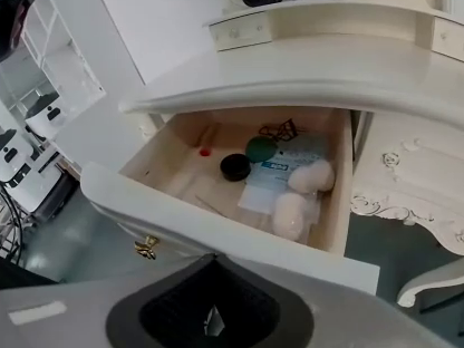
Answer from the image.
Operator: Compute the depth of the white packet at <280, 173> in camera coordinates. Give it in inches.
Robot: 9.7 in from the camera.
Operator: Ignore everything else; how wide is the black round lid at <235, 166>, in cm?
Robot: 5.0 cm wide.
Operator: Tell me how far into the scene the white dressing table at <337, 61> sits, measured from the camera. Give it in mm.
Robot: The camera is 166 mm from the white dressing table at <337, 61>.
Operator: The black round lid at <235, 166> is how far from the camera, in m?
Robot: Looks like 0.277 m.
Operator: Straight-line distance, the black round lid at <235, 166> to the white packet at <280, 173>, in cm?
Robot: approx 7.3 cm
